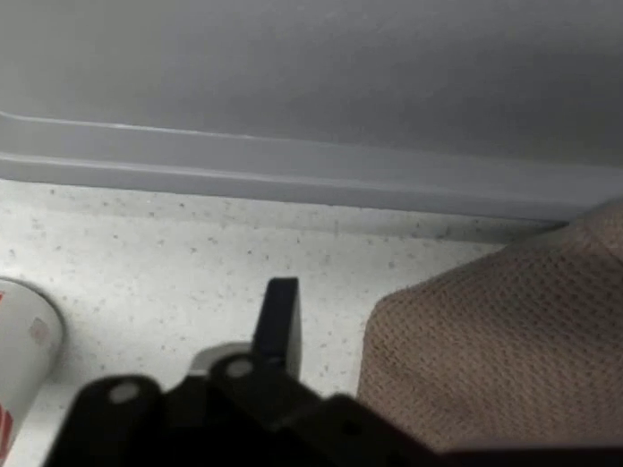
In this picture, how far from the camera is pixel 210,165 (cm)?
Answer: 26.2
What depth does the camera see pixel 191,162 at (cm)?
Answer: 26.1
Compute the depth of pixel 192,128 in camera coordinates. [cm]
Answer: 26.5
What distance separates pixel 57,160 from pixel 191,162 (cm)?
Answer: 5.1
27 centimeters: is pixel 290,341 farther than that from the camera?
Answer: No.
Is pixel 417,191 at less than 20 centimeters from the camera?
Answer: No.
